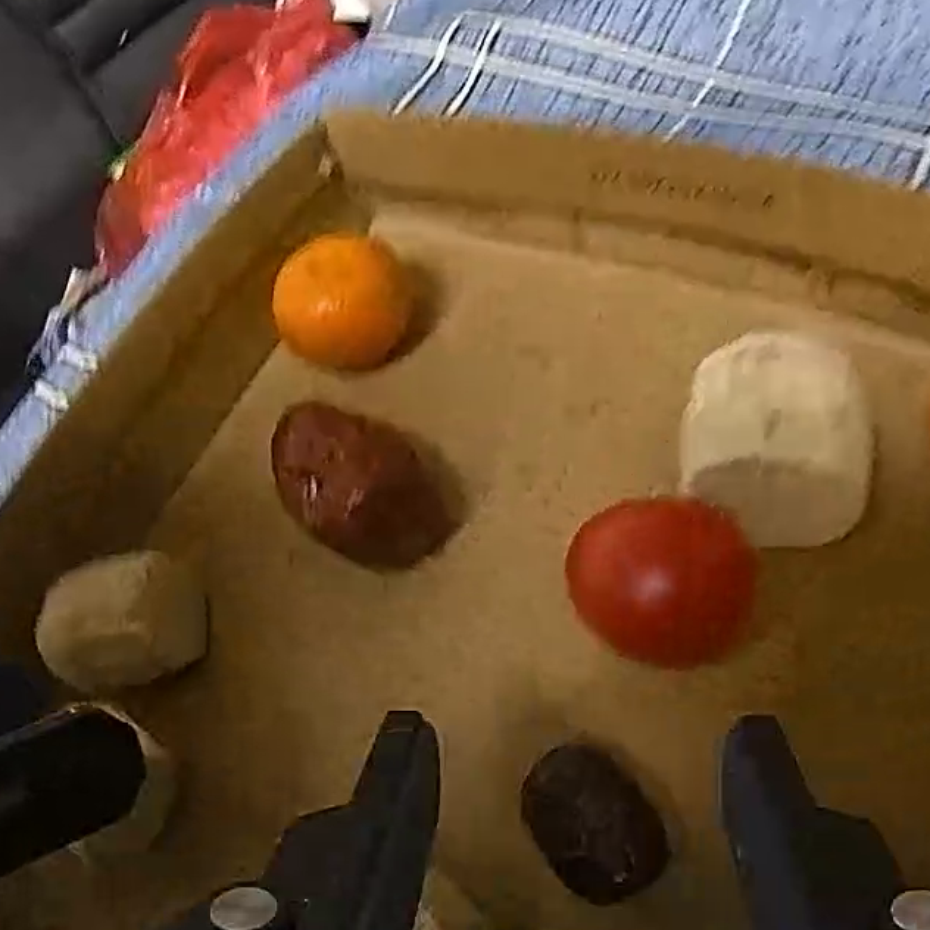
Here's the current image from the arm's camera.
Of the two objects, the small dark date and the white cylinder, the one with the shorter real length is the small dark date.
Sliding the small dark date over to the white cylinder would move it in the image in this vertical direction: up.
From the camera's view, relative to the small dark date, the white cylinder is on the right.
